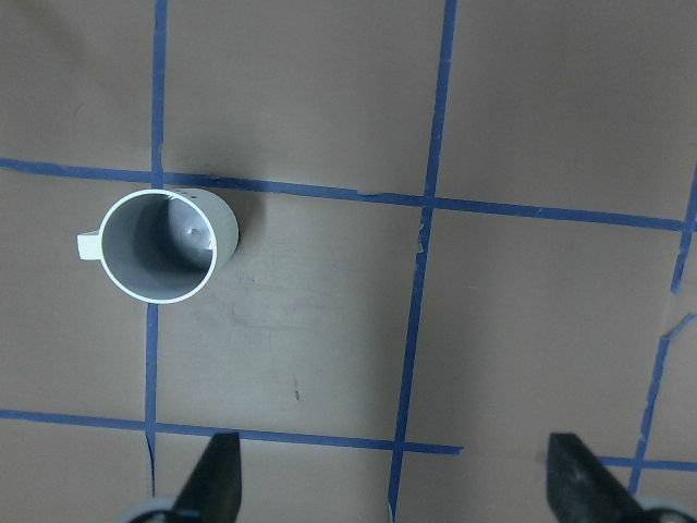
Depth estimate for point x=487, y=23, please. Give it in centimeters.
42.5 cm
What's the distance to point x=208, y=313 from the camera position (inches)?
18.3 in
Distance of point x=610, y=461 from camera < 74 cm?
Yes
